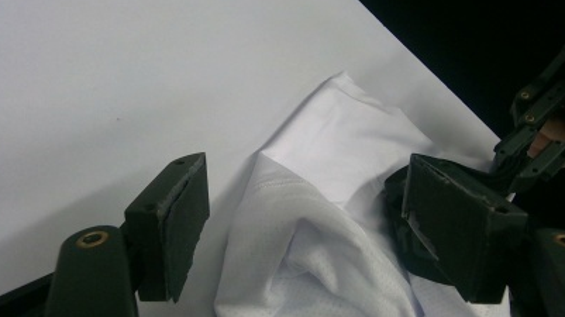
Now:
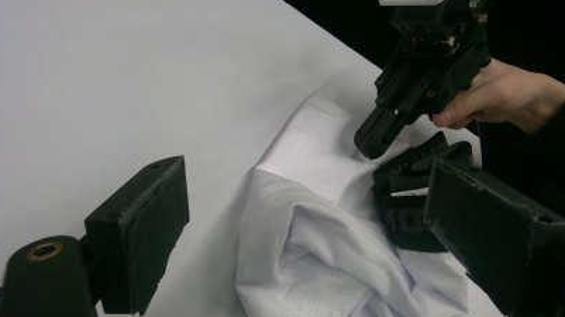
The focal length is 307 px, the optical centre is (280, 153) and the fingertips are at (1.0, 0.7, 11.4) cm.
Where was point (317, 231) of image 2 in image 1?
[322, 250]
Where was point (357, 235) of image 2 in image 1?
[370, 263]
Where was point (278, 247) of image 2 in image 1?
[272, 265]
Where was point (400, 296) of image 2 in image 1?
out of view
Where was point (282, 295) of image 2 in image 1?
out of view
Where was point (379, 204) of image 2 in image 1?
[390, 217]
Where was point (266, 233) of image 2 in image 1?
[261, 244]
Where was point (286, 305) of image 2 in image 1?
out of view
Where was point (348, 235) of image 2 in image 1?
[361, 262]
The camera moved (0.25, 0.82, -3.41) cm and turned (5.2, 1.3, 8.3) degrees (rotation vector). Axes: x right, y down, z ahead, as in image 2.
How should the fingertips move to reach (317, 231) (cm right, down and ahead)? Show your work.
Same point in image 1: (322, 250)
Lens distortion: small
With the camera's turn undone = (322, 250) rotated by (-5.2, -1.3, -8.3) degrees = (332, 274)
Parallax in y = 274 − 231 = 43 px
Pixels from centre = 274 − 153 = 121 px
Depth = (focal length × move down − pixels from centre × move ahead) ÷ parallax = (307 × 0.82 − 121 × (-3.41)) ÷ 43 = (251.74 − (-412.61)) ÷ 43 = 664.35 ÷ 43 = 15.5 cm
Right of the camera = (x − centre x) × depth ÷ focal length = (317 − 280) × 15.5 ÷ 307 = 1.9 cm
Down from the camera = (y − centre y) × depth ÷ focal length = (231 − 153) × 15.5 ÷ 307 = 3.9 cm
From the fingertips = (right, down, depth) − fingertips = (1.9, 3.9, 15.5) − (1.0, 0.7, 11.4) = (0.9, 3.2, 4.1) cm
Between the fingers? no
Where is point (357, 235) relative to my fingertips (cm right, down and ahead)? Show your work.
Same point in image 1: (370, 263)
Lens distortion: small
With the camera's turn undone = (370, 263) rotated by (-5.2, -1.3, -8.3) degrees = (383, 280)
Parallax in y = 280 − 235 = 45 px
Pixels from centre = 280 − 153 = 127 px
Depth = (focal length × move down − pixels from centre × move ahead) ÷ parallax = (307 × 0.82 − 127 × (-3.41)) ÷ 45 = (251.74 − (-433.07)) ÷ 45 = 684.81 ÷ 45 = 15.2 cm
Right of the camera = (x − centre x) × depth ÷ focal length = (357 − 280) × 15.2 ÷ 307 = 3.8 cm
Down from the camera = (y − centre y) × depth ÷ focal length = (235 − 153) × 15.2 ÷ 307 = 4.1 cm
From the fingertips = (right, down, depth) − fingertips = (3.8, 4.1, 15.2) − (1.0, 0.7, 11.4) = (2.8, 3.4, 3.8) cm
Between the fingers? no
